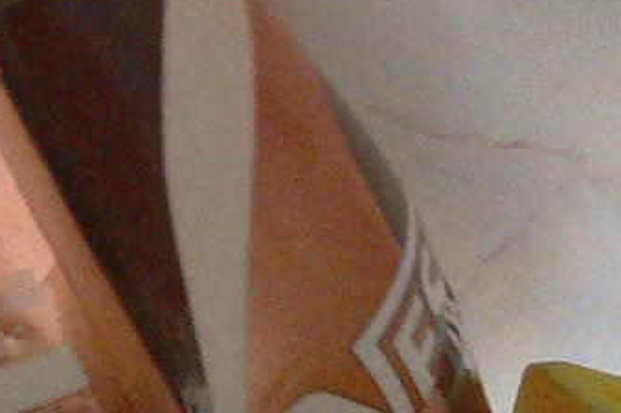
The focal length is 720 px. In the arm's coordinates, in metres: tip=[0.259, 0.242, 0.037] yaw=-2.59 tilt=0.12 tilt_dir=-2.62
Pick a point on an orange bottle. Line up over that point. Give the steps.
Orange bottle: at (100, 245)
Where the gripper would land: (201, 293)
Offset right in the picture ≈ -0.012 m
Offset up in the picture ≈ 0.041 m
Picture right, in the arm's axes = (cos(yaw), sin(yaw)) = (cos(-2.59), sin(-2.59)) = (-0.852, -0.524)
Picture up, in the arm's axes = (-sin(yaw), cos(yaw)) = (0.524, -0.852)
Move = offset right × picture right + offset up × picture up = -0.012 × (-0.852, -0.524) + 0.041 × (0.524, -0.852) = (0.032, -0.029) m
Target = tip + move = (0.259, 0.242) + (0.032, -0.029) = (0.291, 0.213) m
Distance to move = √(0.032² + (-0.029)²) = 0.043 m
Lined up before moving (within 0.02 m)? 0.043 ≥ 0.02, so no
